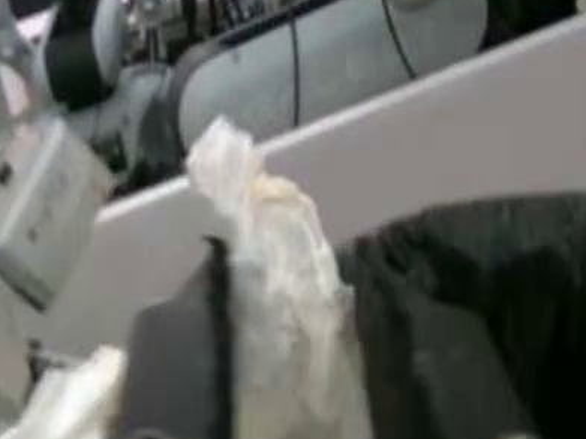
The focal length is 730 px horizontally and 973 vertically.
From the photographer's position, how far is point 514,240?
0.22 m

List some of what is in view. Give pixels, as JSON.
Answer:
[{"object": "tissue", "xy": [284, 274]}]

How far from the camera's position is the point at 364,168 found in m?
0.59

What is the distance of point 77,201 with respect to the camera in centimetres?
23.5

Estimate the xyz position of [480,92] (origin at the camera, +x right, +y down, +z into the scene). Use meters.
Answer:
(0.150, -0.076, 0.610)

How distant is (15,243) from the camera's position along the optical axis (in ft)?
0.73

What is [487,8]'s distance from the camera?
1153mm

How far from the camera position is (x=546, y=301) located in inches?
8.50

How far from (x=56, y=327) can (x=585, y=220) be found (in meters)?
0.42

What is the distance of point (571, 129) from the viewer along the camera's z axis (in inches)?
25.24

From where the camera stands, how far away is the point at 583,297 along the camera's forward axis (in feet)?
0.69

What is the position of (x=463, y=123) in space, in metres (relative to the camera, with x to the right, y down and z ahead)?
(0.137, -0.057, 0.611)
